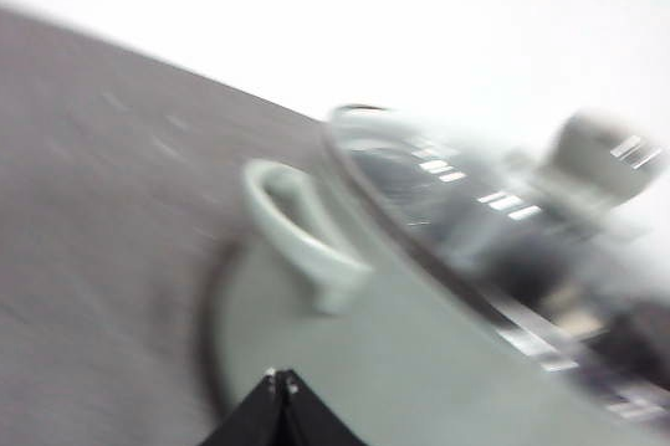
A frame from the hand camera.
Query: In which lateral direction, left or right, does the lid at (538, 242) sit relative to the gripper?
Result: right
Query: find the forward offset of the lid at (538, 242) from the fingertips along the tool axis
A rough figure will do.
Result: 15 cm
